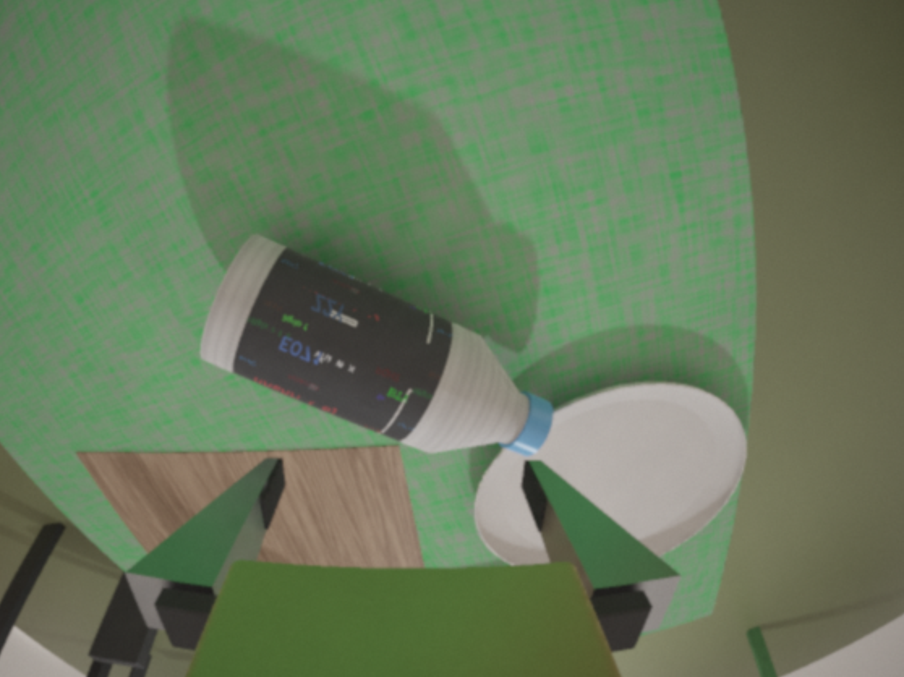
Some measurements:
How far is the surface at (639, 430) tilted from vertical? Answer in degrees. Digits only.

90

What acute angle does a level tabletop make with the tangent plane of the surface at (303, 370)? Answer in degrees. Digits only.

4

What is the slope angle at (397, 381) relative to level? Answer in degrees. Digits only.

25

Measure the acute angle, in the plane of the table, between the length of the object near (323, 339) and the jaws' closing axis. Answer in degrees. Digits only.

25

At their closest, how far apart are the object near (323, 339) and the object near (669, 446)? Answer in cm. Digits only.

0.8

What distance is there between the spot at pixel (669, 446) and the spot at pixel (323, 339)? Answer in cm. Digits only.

22.8

